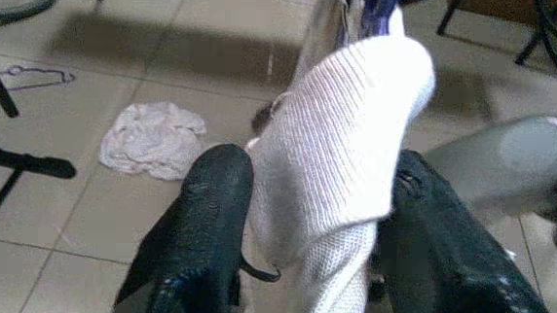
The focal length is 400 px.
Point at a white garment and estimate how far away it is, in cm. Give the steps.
Position in the image: (151, 138)
Edge pixels: (109, 130), (202, 147)
Apparent size = sqrt((202 - 109)^2 + (147 - 130)^2) = 95 px
Actual size ≈ 23.4 cm
Distance from the camera = focal length * actual size / apparent size = 400 * 23.4 / 95 = 98.5 cm
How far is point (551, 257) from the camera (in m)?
0.936
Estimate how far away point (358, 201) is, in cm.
7.1
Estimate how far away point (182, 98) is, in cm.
110.4
